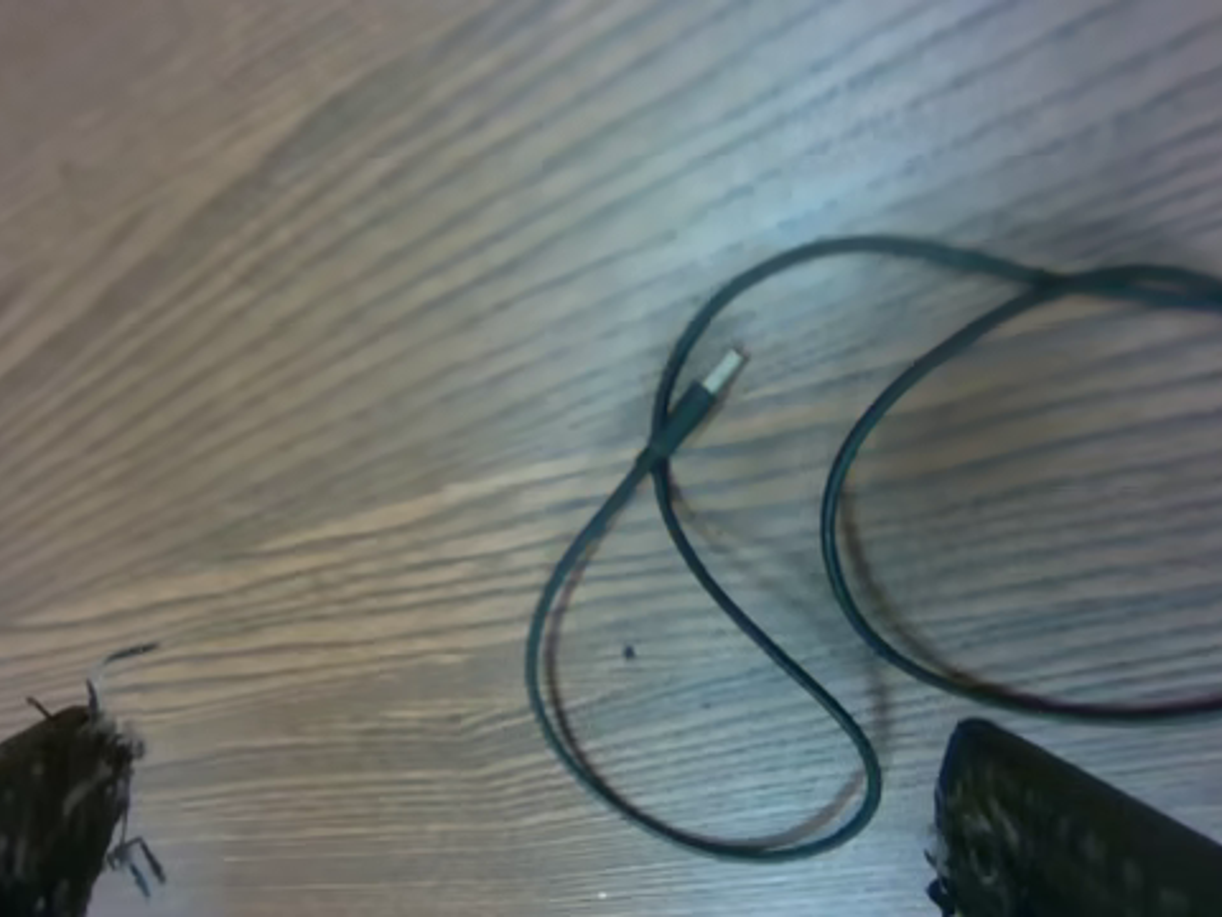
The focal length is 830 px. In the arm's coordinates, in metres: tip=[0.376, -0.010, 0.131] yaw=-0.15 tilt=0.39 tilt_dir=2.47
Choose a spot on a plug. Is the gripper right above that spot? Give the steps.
Plug: pixel (716, 383)
Going straight down, the gripper lands at: (720, 472)
Offset right in the image ~ -0.001 m
Offset up in the image ~ 0.026 m
Image right, in the arm's axes = (cos(yaw), sin(yaw)) = (cos(-0.15), sin(-0.15)) = (0.989, -0.149)
Image up, in the arm's axes = (-sin(yaw), cos(yaw)) = (0.149, 0.989)
Move = offset right * image right + offset up * image up = -0.001 * (0.989, -0.149) + 0.026 * (0.149, 0.989) = (0.003, 0.026) m
New position = tip + move = (0.376, -0.010) + (0.003, 0.026) = (0.379, 0.016) m
Length of the move = sqrt(0.003**2 + 0.026**2) = 0.026 m
Lined up (within 0.02 m)? 0.026 >= 0.02, so no
